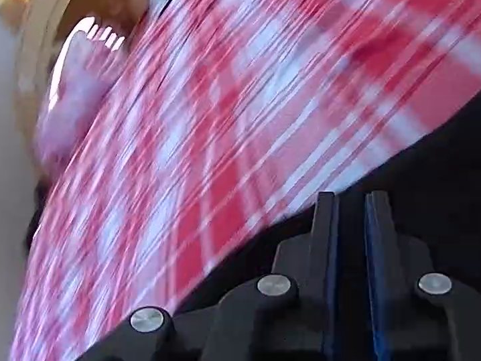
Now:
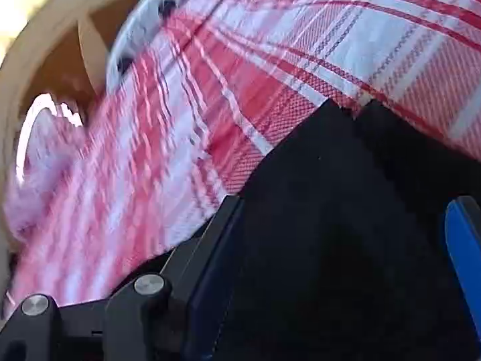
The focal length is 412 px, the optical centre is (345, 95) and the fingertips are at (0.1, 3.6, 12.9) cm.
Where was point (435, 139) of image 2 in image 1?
out of view
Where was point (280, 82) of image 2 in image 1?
out of view
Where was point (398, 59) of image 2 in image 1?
out of view
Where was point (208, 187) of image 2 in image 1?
[363, 109]
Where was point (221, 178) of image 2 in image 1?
[393, 95]
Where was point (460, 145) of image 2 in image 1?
out of view
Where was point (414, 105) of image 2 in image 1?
out of view
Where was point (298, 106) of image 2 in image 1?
out of view
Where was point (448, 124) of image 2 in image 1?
out of view
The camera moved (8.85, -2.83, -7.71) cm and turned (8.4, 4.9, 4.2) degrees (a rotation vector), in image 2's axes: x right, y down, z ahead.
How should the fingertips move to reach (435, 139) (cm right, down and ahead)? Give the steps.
In image 1: out of view, so can't triangulate
Estimated depth ≈ 17.8 cm
Right of the camera = (x - centre x) × depth / focal length = (435 - 345) × 17.8 / 412 = 3.9 cm
Down from the camera = (y - centre y) × depth / focal length = (139 - 95) × 17.8 / 412 = 1.9 cm
From the fingertips = (right, down, depth) - fingertips = (3.9, 1.9, 17.8) - (0.1, 3.6, 12.9) = (3.8, -1.7, 4.9) cm
Would the fingertips close on that exact spot? no
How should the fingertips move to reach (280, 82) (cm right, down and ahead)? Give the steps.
In image 1: out of view, so can't triangulate
Estimated depth ≈ 28.8 cm
Right of the camera = (x - centre x) × depth / focal length = (280 - 345) × 28.8 / 412 = -4.5 cm
Down from the camera = (y - centre y) × depth / focal length = (82 - 95) × 28.8 / 412 = -0.9 cm
From the fingertips = (right, down, depth) - fingertips = (-4.5, -0.9, 28.8) - (0.1, 3.6, 12.9) = (-4.6, -4.5, 15.9) cm
Would the fingertips close on that exact spot? no
